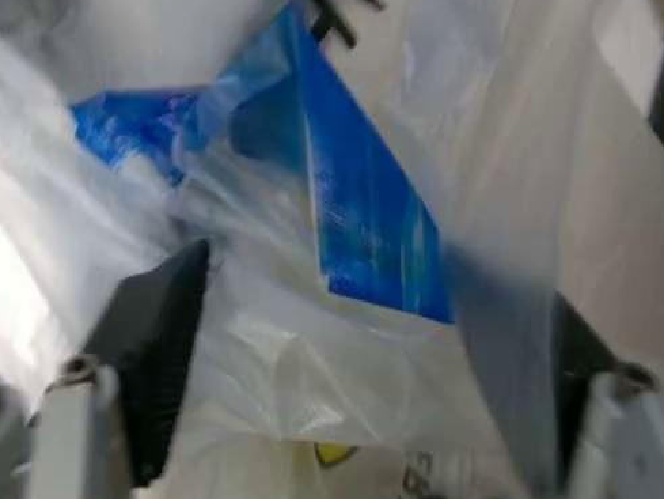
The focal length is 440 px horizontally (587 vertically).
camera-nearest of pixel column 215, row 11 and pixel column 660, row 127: pixel column 215, row 11
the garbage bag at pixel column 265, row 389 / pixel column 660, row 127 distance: 58 centimeters
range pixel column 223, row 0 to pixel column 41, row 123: 10 centimeters
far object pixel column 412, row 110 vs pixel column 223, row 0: pixel column 412, row 110
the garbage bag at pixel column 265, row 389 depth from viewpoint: 20 centimeters
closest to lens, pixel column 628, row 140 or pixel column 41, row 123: pixel column 41, row 123
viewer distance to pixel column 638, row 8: 54 centimeters
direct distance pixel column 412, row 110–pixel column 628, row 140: 34 centimeters
